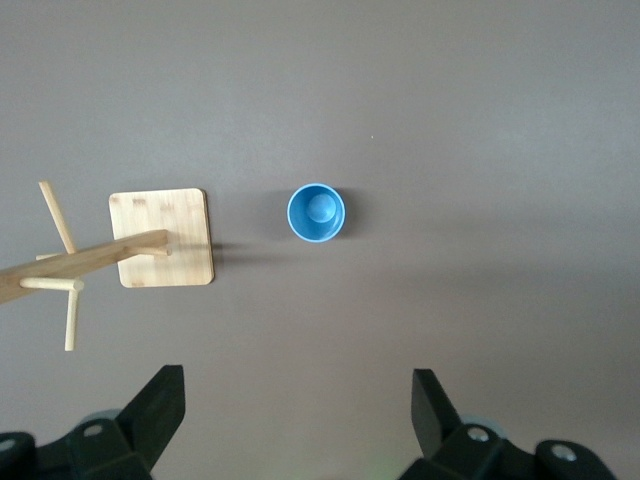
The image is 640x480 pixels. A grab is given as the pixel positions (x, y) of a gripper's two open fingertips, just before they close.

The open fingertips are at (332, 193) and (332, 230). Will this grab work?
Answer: No

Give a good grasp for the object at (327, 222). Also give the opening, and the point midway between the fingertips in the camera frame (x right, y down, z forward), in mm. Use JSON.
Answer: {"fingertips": [[286, 226], [347, 223]], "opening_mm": 90, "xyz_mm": [-9, -29, 576]}

